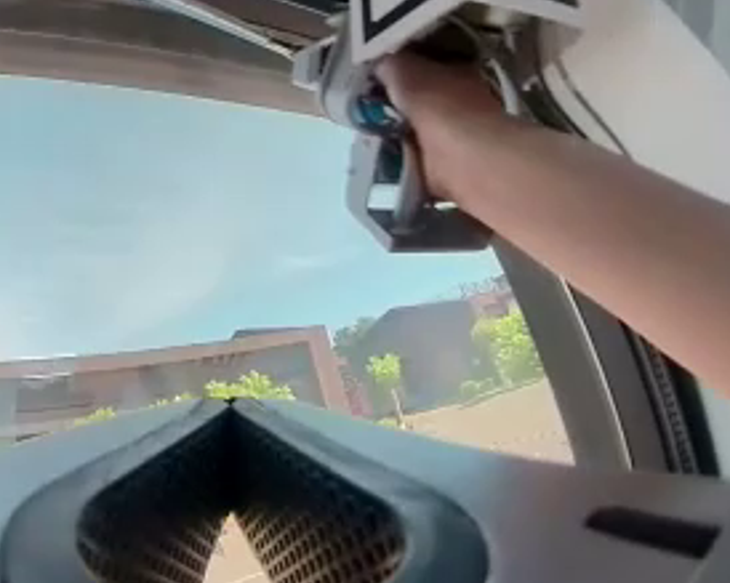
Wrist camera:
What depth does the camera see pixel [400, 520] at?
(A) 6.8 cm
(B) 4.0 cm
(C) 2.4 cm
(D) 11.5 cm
(A) 6.8 cm
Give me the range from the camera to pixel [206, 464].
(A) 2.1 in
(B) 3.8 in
(B) 3.8 in
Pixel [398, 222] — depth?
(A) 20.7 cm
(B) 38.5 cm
(A) 20.7 cm
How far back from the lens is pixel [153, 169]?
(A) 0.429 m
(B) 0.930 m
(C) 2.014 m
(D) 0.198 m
(A) 0.429 m
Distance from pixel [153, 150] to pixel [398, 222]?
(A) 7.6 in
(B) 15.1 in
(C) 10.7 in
(B) 15.1 in
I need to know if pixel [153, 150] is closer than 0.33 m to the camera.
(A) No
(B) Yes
(A) No
